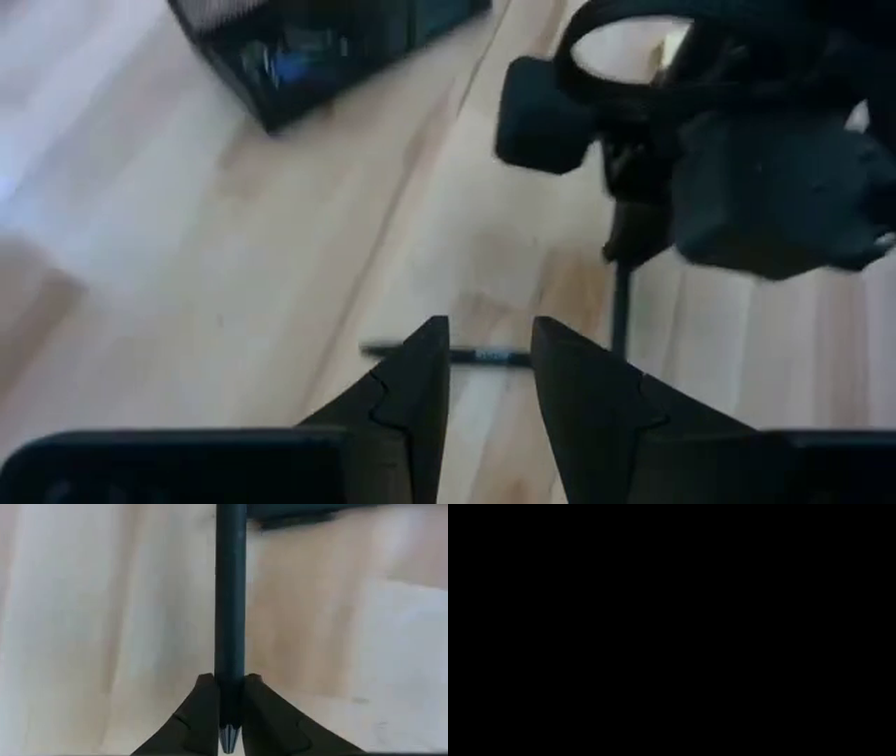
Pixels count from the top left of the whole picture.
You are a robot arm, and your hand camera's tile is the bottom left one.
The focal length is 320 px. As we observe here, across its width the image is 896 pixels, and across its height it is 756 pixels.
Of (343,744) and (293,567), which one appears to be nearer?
(343,744)

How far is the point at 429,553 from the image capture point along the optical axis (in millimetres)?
134

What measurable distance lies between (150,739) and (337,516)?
0.373ft

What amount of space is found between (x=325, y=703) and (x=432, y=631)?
5.3 cm

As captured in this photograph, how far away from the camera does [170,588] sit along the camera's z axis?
0.128m

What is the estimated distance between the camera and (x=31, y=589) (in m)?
0.124

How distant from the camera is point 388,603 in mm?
133

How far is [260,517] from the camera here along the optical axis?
0.414ft

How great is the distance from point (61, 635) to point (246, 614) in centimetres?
7.6

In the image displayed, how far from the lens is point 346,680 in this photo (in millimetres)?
133

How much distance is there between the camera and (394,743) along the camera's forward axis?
0.135 metres

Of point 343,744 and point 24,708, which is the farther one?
point 24,708

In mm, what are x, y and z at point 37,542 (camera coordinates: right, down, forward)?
(-76, -36, 124)

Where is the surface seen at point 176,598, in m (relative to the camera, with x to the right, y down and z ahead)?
(-0.019, -0.013, 0.128)

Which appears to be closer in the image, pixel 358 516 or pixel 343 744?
pixel 343 744

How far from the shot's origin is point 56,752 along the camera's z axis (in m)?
0.126
